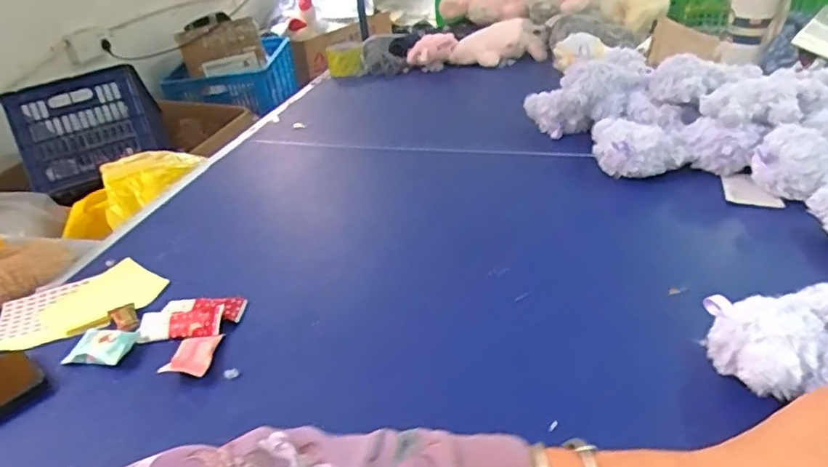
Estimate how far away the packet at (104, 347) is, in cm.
58.8
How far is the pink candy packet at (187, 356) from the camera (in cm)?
56.6
